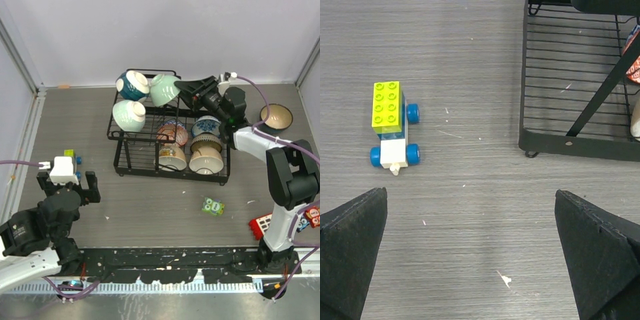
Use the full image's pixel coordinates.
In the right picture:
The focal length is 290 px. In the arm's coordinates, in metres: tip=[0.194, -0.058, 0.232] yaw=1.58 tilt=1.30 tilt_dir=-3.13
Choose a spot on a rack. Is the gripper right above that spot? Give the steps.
Rack: at (620, 145)
Spot straight below the gripper: (468, 252)
Gap right in the picture ≈ 0.178 m
Gap up in the picture ≈ 0.115 m
Picture right, in the arm's axes = (cos(yaw), sin(yaw)) = (cos(1.58), sin(1.58)) = (-0.009, 1.000)
Picture up, in the arm's axes = (-sin(yaw), cos(yaw)) = (-1.000, -0.009)
Move = gap right × picture right + gap up × picture up = 0.178 × (-0.009, 1.000) + 0.115 × (-1.000, -0.009) = (-0.117, 0.177) m
Target = tip + move = (0.194, -0.058) + (-0.117, 0.177) = (0.077, 0.119) m
Length of the move = √((-0.117)² + 0.177²) = 0.212 m
Lined up (within 0.02 m)? 0.212 ≥ 0.02, so no
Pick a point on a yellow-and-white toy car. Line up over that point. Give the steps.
Yellow-and-white toy car: at (392, 124)
Spot straight below the gripper: (468, 252)
Gap right in the picture ≈ -0.093 m
Gap up in the picture ≈ 0.139 m
Picture right, in the arm's axes = (cos(yaw), sin(yaw)) = (cos(1.58), sin(1.58)) = (-0.009, 1.000)
Picture up, in the arm's axes = (-sin(yaw), cos(yaw)) = (-1.000, -0.009)
Move = gap right × picture right + gap up × picture up = -0.093 × (-0.009, 1.000) + 0.139 × (-1.000, -0.009) = (-0.138, -0.094) m
Target = tip + move = (0.194, -0.058) + (-0.138, -0.094) = (0.056, -0.152) m
Length of the move = √((-0.138)² + (-0.094)²) = 0.167 m
Lined up already (within 0.02 m)? 0.167 ≥ 0.02, so no
